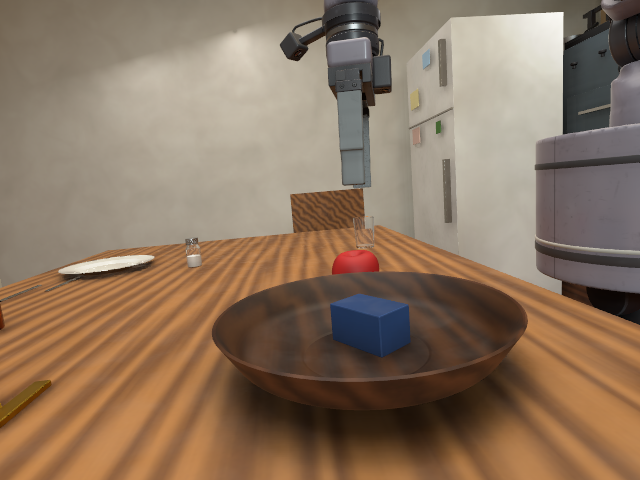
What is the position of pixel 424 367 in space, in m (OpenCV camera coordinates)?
(0.115, 0.141, 0.422)

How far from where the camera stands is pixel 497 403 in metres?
0.361

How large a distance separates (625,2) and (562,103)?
217.7 cm

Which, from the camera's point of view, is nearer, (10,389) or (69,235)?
(10,389)

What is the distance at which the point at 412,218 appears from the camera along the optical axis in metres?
3.518

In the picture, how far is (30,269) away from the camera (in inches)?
128.69

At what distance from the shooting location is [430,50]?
2.640m

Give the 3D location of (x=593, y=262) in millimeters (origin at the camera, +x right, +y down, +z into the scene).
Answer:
(452, 37, 632)

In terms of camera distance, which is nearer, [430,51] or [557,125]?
[557,125]

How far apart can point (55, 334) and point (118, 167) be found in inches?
116.14

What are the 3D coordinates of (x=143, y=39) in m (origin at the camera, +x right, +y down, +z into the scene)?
(-1.437, -1.632, 3.112)

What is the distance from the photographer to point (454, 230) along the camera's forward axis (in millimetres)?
2530

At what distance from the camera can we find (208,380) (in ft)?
1.487

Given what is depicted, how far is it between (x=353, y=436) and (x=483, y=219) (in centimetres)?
241.1

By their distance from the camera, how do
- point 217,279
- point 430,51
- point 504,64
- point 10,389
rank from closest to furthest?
point 10,389, point 217,279, point 504,64, point 430,51

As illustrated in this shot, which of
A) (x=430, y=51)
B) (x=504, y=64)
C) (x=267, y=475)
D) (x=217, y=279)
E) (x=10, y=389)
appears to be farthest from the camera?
(x=430, y=51)

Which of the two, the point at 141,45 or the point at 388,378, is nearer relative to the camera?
the point at 388,378

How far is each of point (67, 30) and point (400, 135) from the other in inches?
112.38

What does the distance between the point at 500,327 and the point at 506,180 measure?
2.310m

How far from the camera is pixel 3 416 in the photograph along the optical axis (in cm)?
39.6

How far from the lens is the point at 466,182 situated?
96.25 inches

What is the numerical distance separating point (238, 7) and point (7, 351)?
3.296 m

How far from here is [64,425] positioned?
1.263 ft
